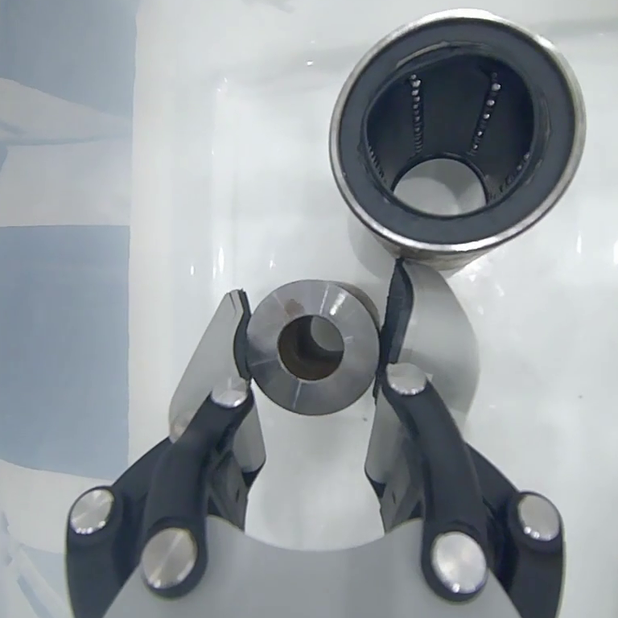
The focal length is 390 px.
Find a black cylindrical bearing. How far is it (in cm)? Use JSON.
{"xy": [465, 92], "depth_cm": 8.9}
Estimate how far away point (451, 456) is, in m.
0.074
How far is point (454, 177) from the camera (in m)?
0.142
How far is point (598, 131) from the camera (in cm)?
13.1
